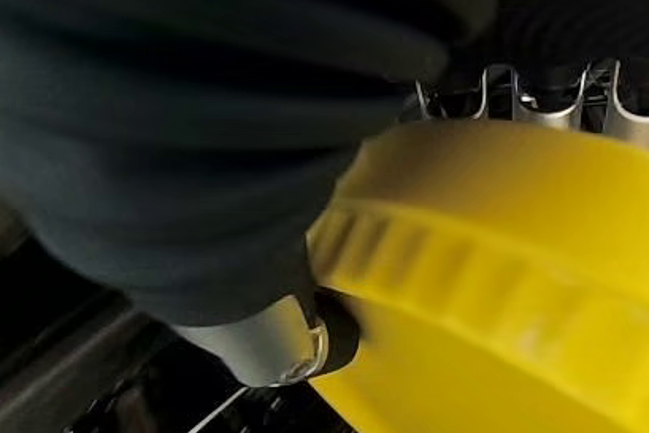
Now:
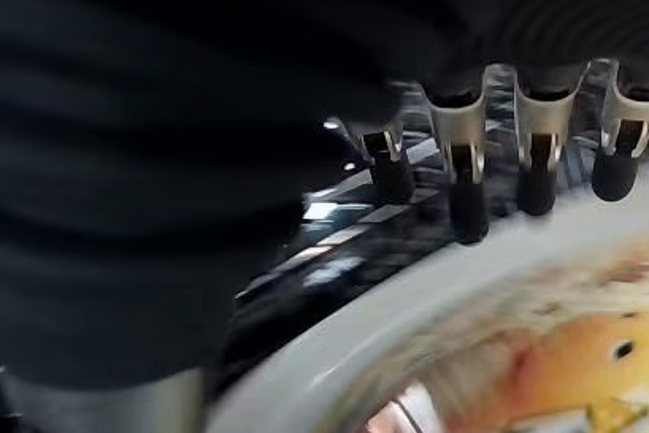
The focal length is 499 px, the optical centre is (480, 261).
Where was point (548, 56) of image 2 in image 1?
on the gripper
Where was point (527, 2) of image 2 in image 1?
on the gripper
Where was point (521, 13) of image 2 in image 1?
on the gripper
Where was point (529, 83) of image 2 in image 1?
on the gripper
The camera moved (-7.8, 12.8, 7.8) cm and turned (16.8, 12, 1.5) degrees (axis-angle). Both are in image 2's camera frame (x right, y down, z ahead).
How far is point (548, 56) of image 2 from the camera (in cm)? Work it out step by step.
In image 1: it moves with the camera, so can't triangulate
Estimated depth ≈ 8.1 cm
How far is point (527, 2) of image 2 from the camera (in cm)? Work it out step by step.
In image 1: it moves with the camera, so can't triangulate
Estimated depth ≈ 6.9 cm
